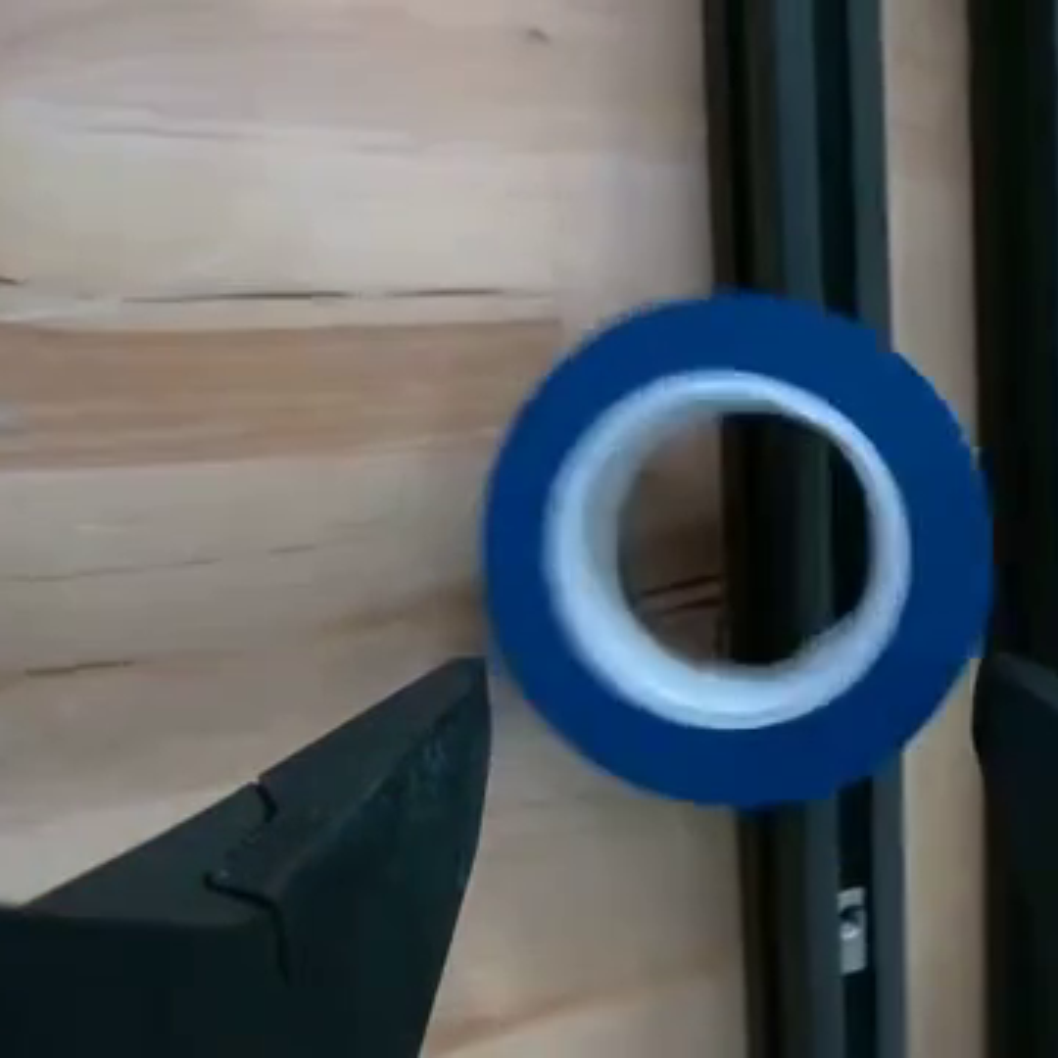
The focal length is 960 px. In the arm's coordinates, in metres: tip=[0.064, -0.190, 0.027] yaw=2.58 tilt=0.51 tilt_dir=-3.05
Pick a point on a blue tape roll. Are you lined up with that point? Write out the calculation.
Blue tape roll: pixel (736, 551)
Where the gripper would land: (702, 667)
Error right in the image ≈ 0.022 m
Error up in the image ≈ 0.012 m
Image right, in the arm's axes = (cos(yaw), sin(yaw)) = (cos(2.58), sin(2.58)) = (-0.846, 0.533)
Image up, in the arm's axes = (-sin(yaw), cos(yaw)) = (-0.533, -0.846)
Move = error right × image right + error up × image up = 0.022 × (-0.846, 0.533) + 0.012 × (-0.533, -0.846) = (-0.025, 0.002) m
Target = tip + move = (0.064, -0.190) + (-0.025, 0.002) = (0.039, -0.188) m
Distance to move = √((-0.025)² + 0.002²) = 0.025 m
Lined up (within 0.02 m)? 0.025 ≥ 0.02, so no
